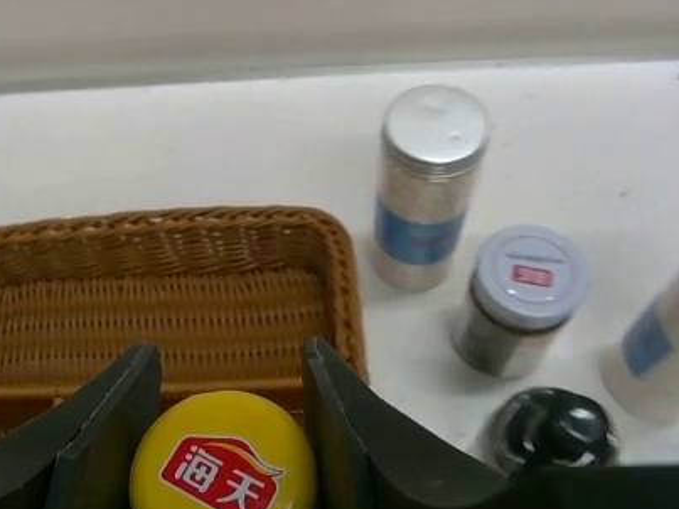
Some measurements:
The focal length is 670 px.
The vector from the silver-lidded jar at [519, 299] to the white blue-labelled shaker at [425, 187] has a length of eight centimetres.
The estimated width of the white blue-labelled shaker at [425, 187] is six centimetres.
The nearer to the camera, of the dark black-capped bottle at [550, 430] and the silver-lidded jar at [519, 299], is the dark black-capped bottle.
